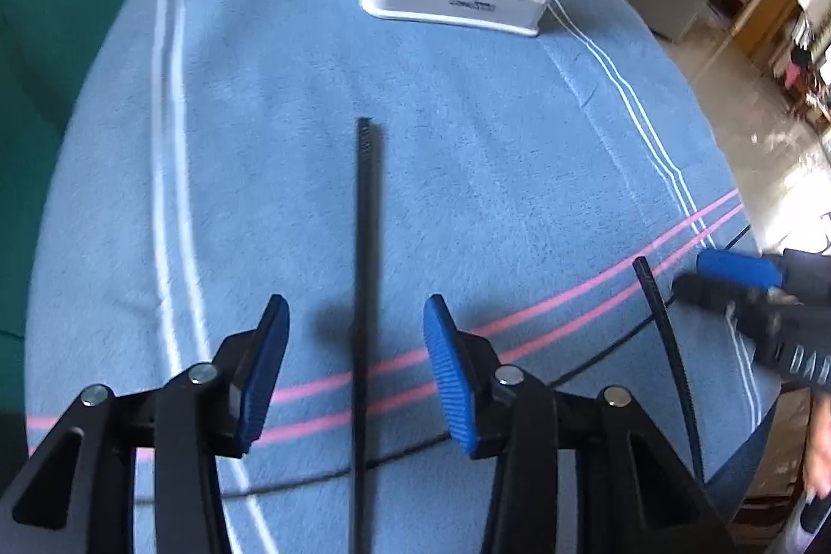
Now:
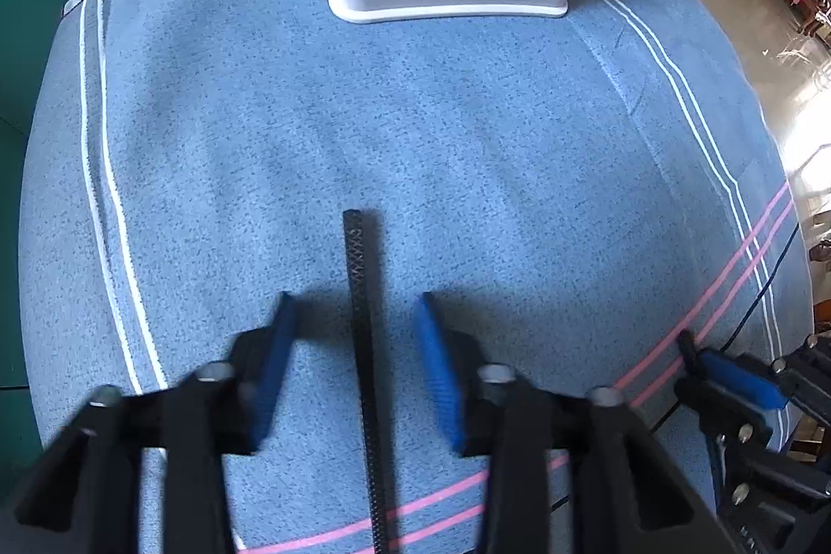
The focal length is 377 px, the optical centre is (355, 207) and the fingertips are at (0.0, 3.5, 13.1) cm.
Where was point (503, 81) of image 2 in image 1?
[481, 68]
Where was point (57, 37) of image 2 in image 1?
out of view
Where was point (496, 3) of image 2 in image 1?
[483, 19]
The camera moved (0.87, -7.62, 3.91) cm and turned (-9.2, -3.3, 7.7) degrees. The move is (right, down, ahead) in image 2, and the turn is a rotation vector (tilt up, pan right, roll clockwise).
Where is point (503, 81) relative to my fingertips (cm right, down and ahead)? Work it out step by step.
Match in image 1: (481, 68)
Lens distortion: too large to triangulate
Depth: about 16.0 cm
Right of the camera: about 7.0 cm
Down from the camera: about -5.9 cm
From the fingertips = (right, down, depth) - fingertips = (7.0, -5.9, 16.0) - (0.0, 3.5, 13.1) = (7.0, -9.4, 2.9) cm
Between the fingers? no
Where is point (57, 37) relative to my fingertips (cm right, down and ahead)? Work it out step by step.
Match in image 1: out of view, so can't triangulate
Depth: about 17.4 cm
Right of the camera: about -20.1 cm
Down from the camera: about -11.5 cm
From the fingertips = (right, down, depth) - fingertips = (-20.1, -11.5, 17.4) - (0.0, 3.5, 13.1) = (-20.1, -15.0, 4.3) cm
Between the fingers? no
